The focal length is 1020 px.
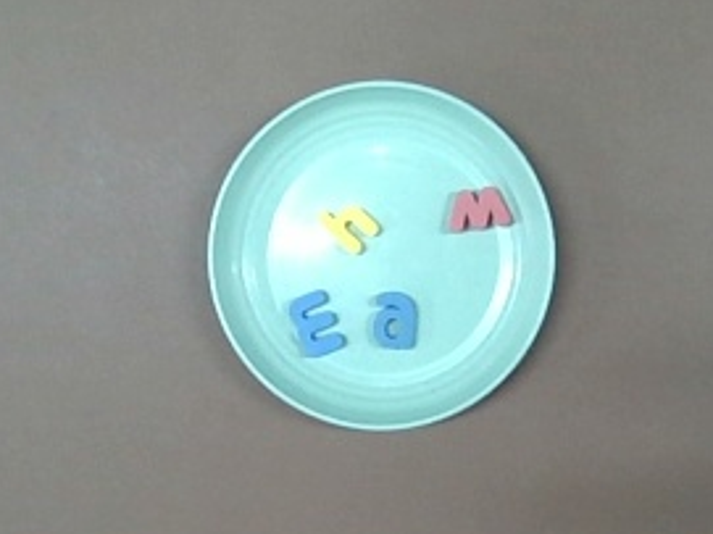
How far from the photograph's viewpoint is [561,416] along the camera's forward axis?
0.60 metres

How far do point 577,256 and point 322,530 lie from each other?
0.23 meters

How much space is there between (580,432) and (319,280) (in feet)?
0.59

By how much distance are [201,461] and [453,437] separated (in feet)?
0.51

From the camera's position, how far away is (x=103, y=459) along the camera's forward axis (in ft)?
2.05

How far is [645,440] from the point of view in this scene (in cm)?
60.1

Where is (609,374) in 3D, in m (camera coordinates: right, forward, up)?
(0.152, 0.604, -0.065)

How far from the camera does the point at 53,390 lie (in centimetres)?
62.9

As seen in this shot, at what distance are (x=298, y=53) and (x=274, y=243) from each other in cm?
11.2

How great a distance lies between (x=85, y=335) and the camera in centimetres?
62.7

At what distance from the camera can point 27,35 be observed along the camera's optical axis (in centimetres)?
63.0

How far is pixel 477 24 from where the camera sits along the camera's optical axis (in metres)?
0.61

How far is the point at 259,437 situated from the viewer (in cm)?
61.9

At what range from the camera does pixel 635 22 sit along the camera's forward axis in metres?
0.60

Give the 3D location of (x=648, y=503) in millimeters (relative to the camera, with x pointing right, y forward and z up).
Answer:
(177, 601, -144)

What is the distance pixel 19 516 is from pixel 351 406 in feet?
0.73

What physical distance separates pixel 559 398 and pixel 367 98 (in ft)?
0.69

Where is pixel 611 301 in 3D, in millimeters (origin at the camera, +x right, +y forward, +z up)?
(152, 604, -21)
